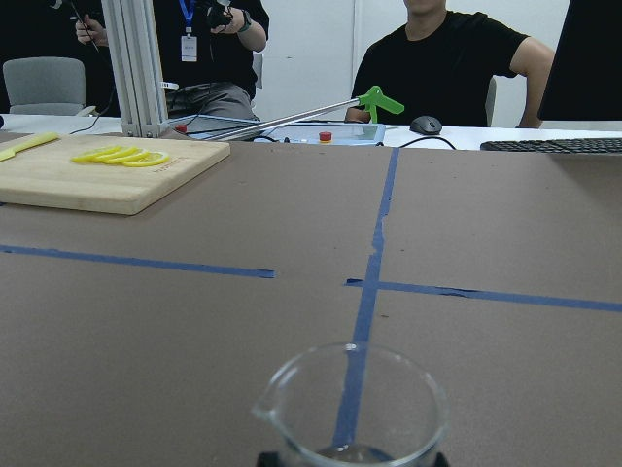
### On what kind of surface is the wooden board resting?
A brown tabletop marked with blue tape

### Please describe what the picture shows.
A clear glass vessel with a pouring spout is in the foreground of a brown surface marked with blue tape, with yellow slices on a wooden board to the left and people in black shirts in the background.

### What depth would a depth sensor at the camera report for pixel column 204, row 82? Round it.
~1.66 m.

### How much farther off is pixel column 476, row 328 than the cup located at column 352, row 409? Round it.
~0.09 m.

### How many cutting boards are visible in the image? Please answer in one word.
One

